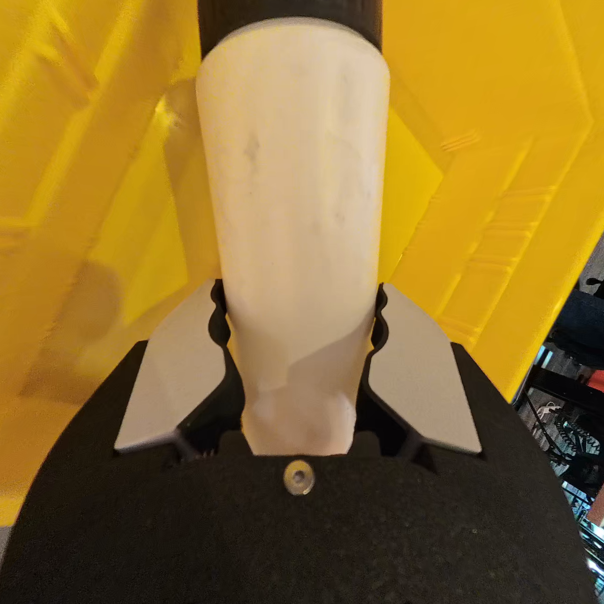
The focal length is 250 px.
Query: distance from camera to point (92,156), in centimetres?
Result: I'd estimate 9 centimeters.
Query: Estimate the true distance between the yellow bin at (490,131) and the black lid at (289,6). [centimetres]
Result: They're about 17 centimeters apart.
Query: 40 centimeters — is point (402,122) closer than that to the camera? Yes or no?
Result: yes
